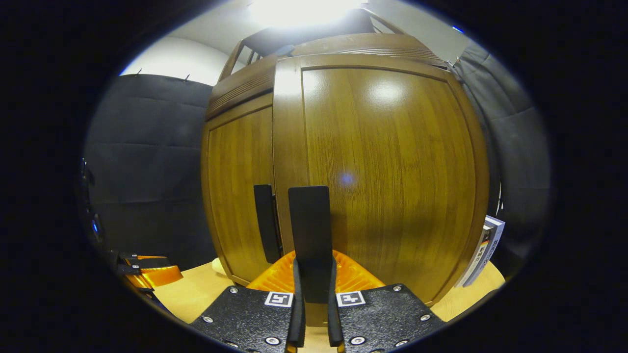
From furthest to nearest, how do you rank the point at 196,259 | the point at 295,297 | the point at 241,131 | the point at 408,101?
1. the point at 196,259
2. the point at 241,131
3. the point at 408,101
4. the point at 295,297

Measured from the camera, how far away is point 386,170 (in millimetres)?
169

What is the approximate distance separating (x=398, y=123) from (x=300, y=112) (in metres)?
0.12

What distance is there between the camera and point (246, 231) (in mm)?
273

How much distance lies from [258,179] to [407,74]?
307 millimetres

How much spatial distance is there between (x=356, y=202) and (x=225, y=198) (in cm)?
26.1

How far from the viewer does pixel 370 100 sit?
6.63 inches

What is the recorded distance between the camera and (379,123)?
0.551 feet

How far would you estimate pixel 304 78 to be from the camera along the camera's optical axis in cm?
18.3

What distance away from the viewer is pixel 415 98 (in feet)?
0.49

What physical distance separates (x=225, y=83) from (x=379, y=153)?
1.442 ft

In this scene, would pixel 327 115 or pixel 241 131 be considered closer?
pixel 327 115

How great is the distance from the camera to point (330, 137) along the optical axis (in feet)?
0.60

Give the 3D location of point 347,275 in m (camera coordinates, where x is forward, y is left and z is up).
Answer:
(0.090, -0.023, -0.076)

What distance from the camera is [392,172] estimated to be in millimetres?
168

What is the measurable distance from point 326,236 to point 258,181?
0.588 ft

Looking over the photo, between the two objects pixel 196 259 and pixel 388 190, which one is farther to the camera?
pixel 196 259

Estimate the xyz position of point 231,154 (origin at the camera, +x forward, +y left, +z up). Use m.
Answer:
(0.278, 0.168, 0.059)

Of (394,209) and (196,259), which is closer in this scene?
(394,209)

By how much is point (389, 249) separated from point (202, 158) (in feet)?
1.41

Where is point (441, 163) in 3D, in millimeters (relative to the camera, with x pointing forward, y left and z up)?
(146, -154, 24)

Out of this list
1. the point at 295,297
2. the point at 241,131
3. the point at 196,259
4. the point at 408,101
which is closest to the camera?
the point at 295,297

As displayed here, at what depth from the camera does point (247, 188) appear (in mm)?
264
